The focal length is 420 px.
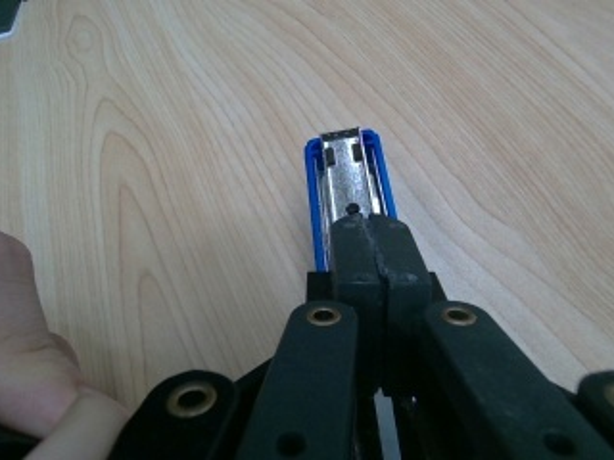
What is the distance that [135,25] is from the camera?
26.7 cm

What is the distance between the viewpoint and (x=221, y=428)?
54mm

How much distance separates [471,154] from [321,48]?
0.342 feet

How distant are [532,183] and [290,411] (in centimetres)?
14.3

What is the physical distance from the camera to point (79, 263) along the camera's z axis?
0.576 ft

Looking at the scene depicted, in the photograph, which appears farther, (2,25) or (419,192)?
(2,25)

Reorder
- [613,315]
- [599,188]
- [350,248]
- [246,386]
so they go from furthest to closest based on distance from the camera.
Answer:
[599,188] > [613,315] > [350,248] > [246,386]

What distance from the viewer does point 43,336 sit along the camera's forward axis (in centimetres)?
8.2

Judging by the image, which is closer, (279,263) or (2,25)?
(279,263)

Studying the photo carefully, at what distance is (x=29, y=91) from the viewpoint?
0.248 meters

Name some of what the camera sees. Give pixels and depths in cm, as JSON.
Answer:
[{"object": "blue stapler", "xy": [350, 188], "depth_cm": 11.6}]

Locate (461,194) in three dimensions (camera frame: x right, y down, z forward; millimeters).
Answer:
(61, -14, 159)

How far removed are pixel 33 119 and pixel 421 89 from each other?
205mm

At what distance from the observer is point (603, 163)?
0.154 m

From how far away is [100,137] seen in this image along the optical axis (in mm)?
215

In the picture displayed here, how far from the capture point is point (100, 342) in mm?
155

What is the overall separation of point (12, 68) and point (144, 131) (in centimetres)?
12.3

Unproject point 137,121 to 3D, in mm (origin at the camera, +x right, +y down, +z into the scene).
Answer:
(-86, -55, 217)
